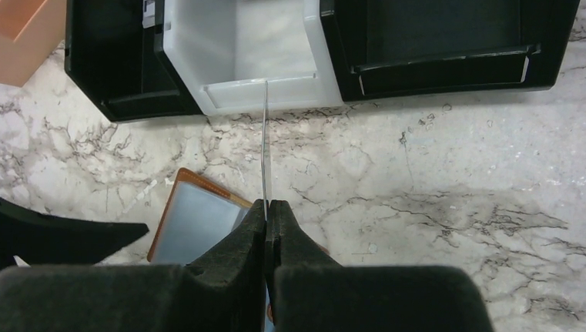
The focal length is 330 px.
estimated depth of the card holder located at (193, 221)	30 cm.
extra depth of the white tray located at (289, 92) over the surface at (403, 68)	4 cm.
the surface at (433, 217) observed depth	23 cm.
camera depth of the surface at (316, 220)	27 cm.
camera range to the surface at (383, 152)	25 cm.
